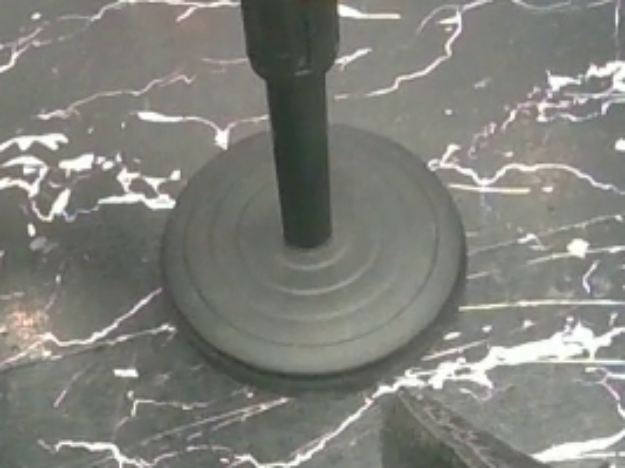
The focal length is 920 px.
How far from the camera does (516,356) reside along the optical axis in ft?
1.06

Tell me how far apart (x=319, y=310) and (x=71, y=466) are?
0.10 m

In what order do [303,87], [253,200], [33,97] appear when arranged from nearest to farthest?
1. [303,87]
2. [253,200]
3. [33,97]

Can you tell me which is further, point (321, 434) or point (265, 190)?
point (265, 190)

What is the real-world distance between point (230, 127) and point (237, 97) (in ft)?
0.05

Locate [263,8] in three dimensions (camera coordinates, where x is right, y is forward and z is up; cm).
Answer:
(-1.3, 23.2, 5.6)

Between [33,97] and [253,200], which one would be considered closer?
[253,200]

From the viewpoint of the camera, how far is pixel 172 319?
33.3 centimetres

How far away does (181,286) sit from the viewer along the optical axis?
1.082ft

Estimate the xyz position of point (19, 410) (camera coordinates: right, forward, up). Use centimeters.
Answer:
(-10.5, 31.6, -6.3)

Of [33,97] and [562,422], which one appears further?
[33,97]

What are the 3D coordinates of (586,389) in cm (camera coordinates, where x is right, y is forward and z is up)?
(8.7, 31.6, -5.1)

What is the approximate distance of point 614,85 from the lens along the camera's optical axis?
384 mm

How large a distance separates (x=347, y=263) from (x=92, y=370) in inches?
3.89

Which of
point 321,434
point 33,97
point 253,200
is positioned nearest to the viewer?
point 321,434

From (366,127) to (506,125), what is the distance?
5.3 centimetres

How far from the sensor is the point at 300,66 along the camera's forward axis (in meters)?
0.25

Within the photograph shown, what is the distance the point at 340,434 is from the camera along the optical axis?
0.31m

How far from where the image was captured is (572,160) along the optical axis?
1.199 feet

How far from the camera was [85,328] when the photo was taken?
33.3 centimetres

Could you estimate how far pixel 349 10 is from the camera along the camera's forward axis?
41.3cm

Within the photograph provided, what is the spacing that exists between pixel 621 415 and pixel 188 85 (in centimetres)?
21.1

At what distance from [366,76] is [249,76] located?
0.05 meters
